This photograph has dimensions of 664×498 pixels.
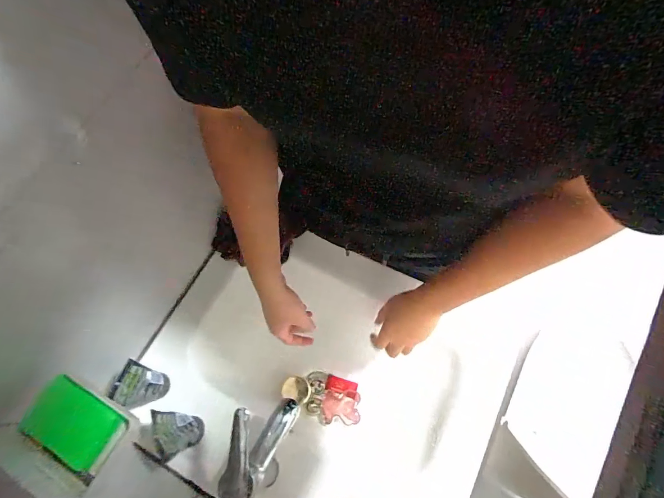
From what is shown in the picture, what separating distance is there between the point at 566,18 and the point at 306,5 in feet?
0.765

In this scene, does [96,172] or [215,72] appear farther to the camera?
[96,172]

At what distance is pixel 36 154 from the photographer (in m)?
0.422

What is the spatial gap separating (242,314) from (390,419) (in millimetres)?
357

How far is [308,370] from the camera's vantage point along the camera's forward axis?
0.742m

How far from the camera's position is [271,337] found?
0.742 m

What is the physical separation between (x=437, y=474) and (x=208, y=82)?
64.8cm

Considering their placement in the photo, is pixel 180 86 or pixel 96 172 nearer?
pixel 180 86

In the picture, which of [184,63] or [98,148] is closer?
[184,63]

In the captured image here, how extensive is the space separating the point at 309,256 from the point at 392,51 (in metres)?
0.434

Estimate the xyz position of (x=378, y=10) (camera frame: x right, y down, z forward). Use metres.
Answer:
(0.047, -0.239, 0.350)

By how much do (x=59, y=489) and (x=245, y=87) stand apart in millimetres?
497

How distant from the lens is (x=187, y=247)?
0.660 metres

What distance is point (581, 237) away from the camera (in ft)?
1.121

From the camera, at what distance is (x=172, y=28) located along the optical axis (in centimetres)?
31.4

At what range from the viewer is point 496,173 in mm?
360

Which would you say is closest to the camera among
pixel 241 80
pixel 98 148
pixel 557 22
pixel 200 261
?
pixel 557 22

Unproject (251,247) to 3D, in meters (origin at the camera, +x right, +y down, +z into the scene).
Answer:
(-0.116, -0.002, 0.503)

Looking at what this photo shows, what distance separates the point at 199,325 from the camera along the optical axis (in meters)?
0.666

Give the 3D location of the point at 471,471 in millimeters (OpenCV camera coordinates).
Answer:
(221, 351, 550)

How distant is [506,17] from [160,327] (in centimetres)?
70.0

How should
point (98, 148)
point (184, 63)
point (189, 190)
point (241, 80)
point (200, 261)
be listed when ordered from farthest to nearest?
point (200, 261) → point (189, 190) → point (98, 148) → point (241, 80) → point (184, 63)

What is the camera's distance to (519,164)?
1.123ft
